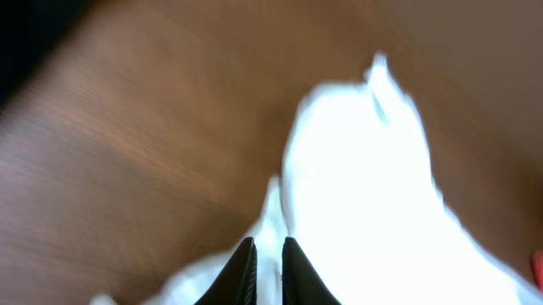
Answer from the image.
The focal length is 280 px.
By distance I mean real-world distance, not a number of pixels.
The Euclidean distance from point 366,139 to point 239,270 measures 11.3 inches.
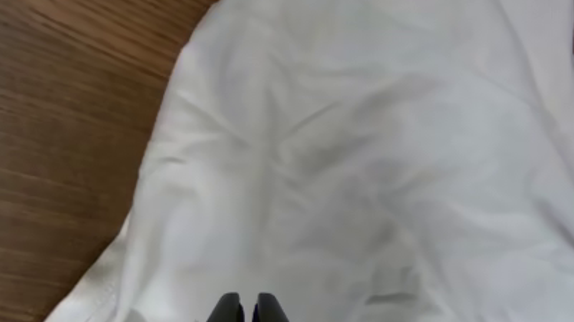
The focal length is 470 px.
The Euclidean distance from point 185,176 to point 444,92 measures 5.0 inches.
